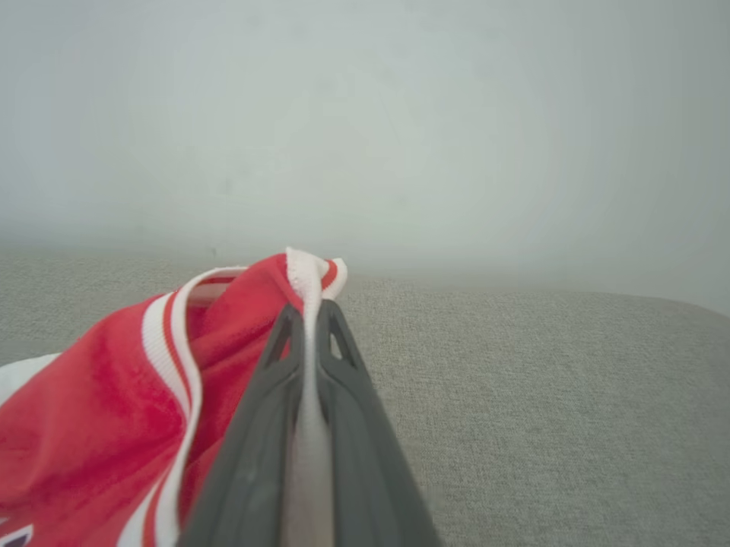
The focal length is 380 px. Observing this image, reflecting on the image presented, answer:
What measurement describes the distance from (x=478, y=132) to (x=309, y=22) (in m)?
0.175

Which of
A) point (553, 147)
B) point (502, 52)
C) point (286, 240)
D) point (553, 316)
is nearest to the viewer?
point (553, 316)

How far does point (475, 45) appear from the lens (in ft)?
1.074

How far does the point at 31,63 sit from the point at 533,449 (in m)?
0.500

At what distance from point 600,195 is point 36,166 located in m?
0.594

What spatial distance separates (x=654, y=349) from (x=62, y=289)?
41.4cm

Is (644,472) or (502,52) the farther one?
(502,52)

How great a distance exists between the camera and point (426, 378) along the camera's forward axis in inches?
8.39

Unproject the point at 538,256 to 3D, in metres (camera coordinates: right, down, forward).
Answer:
(0.195, -0.018, 0.445)

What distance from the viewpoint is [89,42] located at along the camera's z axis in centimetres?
31.3

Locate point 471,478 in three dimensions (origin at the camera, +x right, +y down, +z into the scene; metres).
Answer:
(0.049, 0.094, 0.168)

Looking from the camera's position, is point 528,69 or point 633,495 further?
point 528,69

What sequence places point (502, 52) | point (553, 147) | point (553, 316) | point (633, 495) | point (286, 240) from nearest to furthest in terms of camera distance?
point (633, 495), point (553, 316), point (502, 52), point (553, 147), point (286, 240)

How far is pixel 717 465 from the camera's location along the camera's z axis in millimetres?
186

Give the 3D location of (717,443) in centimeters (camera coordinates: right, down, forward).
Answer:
(18.2, 8.8, 19.6)

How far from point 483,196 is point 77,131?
1.375 ft

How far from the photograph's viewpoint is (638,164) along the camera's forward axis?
384mm

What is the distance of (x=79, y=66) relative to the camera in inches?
12.70

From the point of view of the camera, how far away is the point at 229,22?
1.022 feet

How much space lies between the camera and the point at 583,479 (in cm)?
17.3

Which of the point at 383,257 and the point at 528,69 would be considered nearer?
the point at 528,69

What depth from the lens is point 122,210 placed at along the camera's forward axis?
40.6cm

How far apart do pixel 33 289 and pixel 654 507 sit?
400mm
